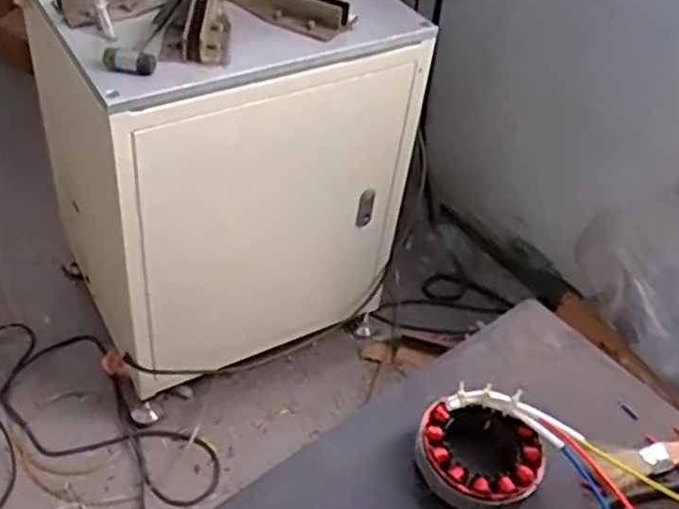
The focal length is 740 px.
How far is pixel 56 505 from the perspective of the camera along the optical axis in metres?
1.336

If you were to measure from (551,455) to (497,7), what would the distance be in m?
1.367

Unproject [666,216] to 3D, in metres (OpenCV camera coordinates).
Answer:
(0.537, -0.065, 1.308)

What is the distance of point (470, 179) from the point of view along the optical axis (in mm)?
1988

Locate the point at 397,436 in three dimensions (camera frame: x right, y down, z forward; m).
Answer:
(0.044, 0.140, 0.592)

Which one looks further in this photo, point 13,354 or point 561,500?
point 13,354

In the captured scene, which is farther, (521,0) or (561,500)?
(521,0)

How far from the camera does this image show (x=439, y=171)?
6.475 ft

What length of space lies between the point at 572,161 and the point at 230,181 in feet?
3.396

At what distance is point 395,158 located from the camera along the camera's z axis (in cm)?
130.6

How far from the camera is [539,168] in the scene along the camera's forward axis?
1936mm

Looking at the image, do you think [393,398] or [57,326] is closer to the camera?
[393,398]

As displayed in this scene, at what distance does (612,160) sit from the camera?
1.859 meters

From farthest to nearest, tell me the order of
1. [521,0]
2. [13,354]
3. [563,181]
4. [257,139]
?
[563,181], [521,0], [13,354], [257,139]

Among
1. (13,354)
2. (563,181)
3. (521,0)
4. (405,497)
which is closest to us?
(405,497)

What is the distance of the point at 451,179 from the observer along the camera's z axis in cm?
195.5

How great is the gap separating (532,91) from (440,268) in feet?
1.578

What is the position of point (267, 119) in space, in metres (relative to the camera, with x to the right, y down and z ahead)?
(-0.111, -0.206, 1.123)

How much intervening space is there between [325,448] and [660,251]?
935 millimetres

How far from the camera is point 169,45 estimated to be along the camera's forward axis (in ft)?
3.386

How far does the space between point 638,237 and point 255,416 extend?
2.609 feet

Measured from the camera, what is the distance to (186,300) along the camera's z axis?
1.323 m

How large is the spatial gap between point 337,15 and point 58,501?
0.992m
